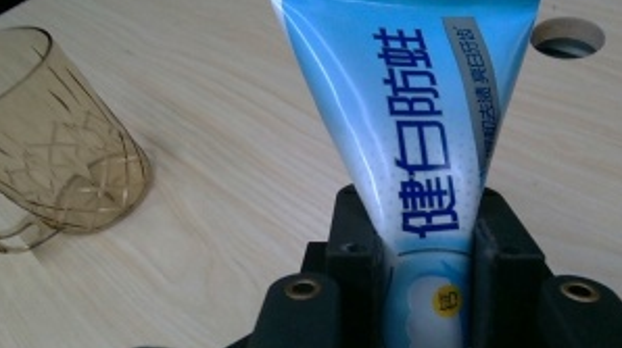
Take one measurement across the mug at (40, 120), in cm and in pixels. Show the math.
Physical size ≈ 12.6 cm
Edges: (40, 30), (40, 242)
Size in pixels = 242 − 30 = 212 px
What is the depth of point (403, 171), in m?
0.09
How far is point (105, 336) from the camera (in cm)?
23.6
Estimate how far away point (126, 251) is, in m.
0.27
